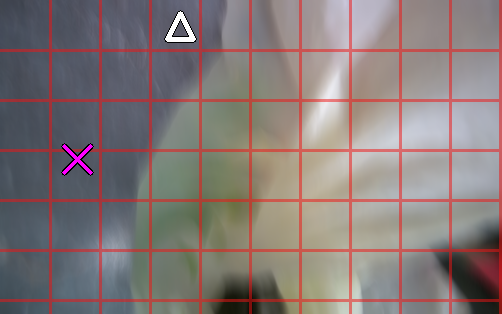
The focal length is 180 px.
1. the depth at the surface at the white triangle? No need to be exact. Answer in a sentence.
The distance between the camera and the surface at the white triangle comes out to 17 cm.
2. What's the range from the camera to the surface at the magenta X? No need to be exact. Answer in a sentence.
Relative to the camera, the surface at the magenta X sits at a depth of 13 cm.
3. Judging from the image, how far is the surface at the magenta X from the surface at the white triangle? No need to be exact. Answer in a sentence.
A string stretched from the surface at the magenta X to the surface at the white triangle would measure 14 cm.
